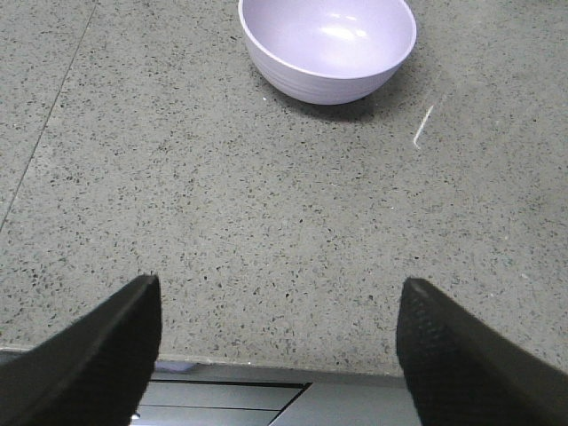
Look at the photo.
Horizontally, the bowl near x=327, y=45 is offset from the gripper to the right.
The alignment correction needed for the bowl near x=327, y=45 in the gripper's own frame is 43 millimetres to the right and 57 millimetres up.
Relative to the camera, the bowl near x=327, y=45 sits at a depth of 383 millimetres.
